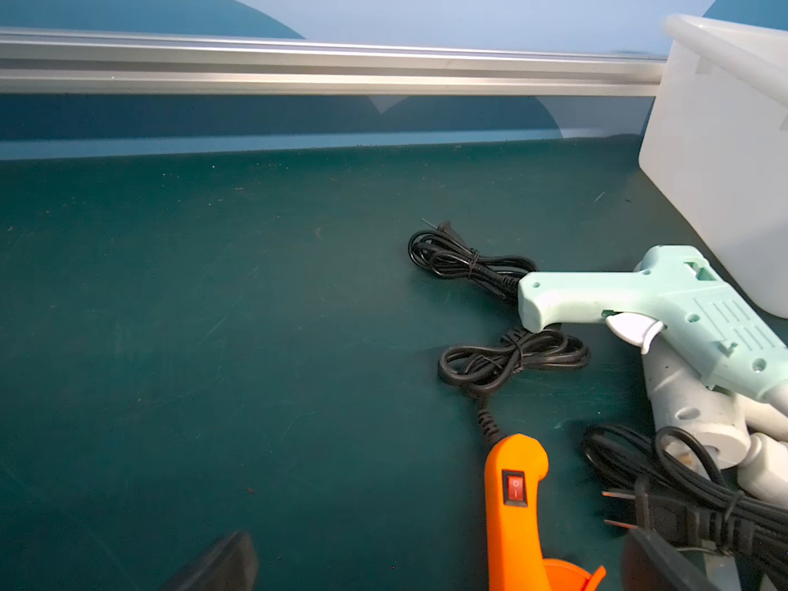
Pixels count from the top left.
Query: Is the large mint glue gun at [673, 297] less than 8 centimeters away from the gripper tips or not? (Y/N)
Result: N.
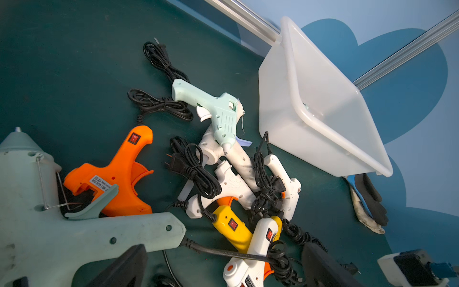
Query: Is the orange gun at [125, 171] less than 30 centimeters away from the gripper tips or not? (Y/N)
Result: Y.
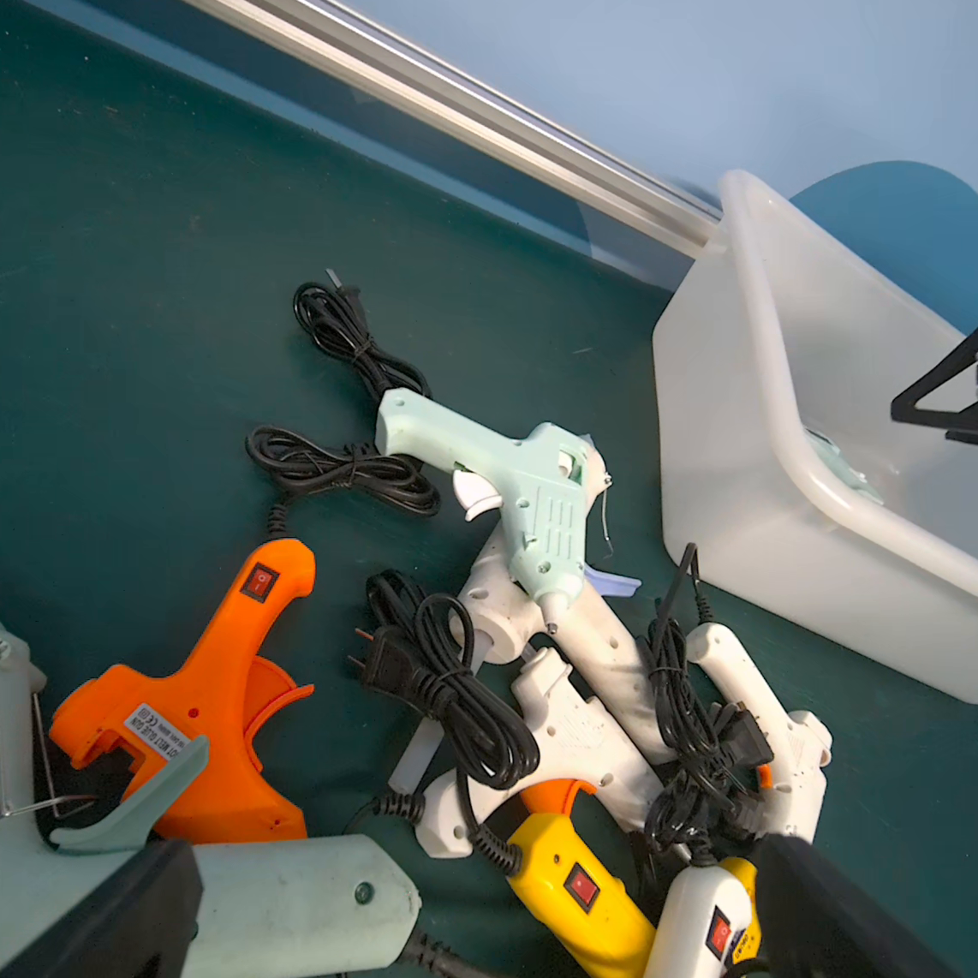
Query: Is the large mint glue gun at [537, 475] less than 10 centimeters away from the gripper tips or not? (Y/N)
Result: N.
